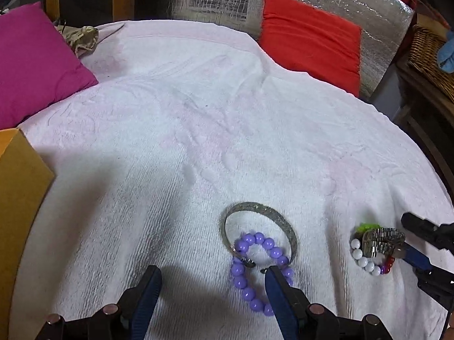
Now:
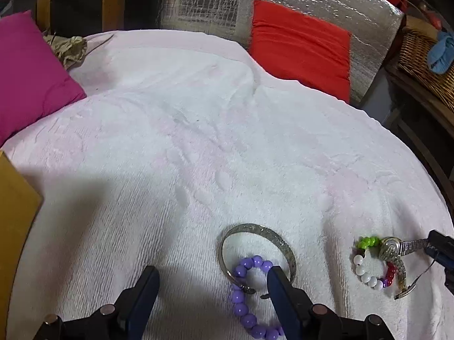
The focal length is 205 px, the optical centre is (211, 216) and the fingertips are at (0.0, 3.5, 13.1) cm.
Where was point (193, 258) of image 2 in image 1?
[197, 231]
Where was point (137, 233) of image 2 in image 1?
[145, 205]
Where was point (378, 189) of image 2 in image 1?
[382, 179]
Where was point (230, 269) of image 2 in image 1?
[232, 244]
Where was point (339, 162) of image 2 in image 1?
[343, 150]
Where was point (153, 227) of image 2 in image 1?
[160, 200]
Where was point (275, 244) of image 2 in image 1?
[277, 224]
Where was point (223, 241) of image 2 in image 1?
[226, 217]
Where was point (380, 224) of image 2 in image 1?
[382, 212]
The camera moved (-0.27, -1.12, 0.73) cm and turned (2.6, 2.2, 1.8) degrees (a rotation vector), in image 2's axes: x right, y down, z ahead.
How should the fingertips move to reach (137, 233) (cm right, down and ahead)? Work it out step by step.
Same point in image 1: (145, 205)
Lens distortion: small
With the camera's turn undone = (145, 205) rotated by (-2.6, -2.2, -1.8) degrees = (136, 216)
Shift in y = 216 - 233 = -17 px
Pixels from centre = 216 - 216 = 0 px
Depth = (focal length · move down - pixels from centre · move ahead) / shift = (205 · (-1.12) - 0 · 0.73) / (-17) = (-229.6 - 0) / (-17) = -229.6 / (-17) = 13.5 cm
Right of the camera ≈ -5.1 cm
Down from the camera ≈ 1.1 cm
Offset = (right, down, depth) - fingertips = (-5.1, 1.1, 13.5) - (0.0, 3.5, 13.1) = (-5.1, -2.4, 0.4) cm
Would closing now pinch that exact spot? no
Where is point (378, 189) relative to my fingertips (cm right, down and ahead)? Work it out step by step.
Same point in image 1: (382, 179)
Lens distortion: too large to triangulate
Depth by eye ≈ 20.6 cm
Right of the camera ≈ 22.7 cm
Down from the camera ≈ -3.7 cm
Offset = (right, down, depth) - fingertips = (22.7, -3.7, 20.6) - (0.0, 3.5, 13.1) = (22.7, -7.2, 7.5) cm
Would closing now pinch that exact spot? no
